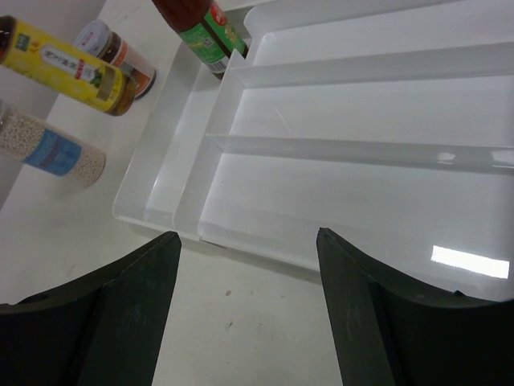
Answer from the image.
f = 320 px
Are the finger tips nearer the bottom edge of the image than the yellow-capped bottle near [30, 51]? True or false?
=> true
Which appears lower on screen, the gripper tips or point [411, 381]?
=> point [411, 381]
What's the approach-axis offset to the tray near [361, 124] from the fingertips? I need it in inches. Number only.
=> 5.7
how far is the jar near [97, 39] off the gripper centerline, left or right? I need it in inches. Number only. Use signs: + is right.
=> -7.6
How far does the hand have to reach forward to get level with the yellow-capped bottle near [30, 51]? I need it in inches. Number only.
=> 6.2
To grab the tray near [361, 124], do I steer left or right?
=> right
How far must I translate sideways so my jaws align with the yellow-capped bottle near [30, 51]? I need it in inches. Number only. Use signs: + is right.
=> -6.6
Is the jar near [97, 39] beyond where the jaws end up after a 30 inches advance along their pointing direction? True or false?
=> false
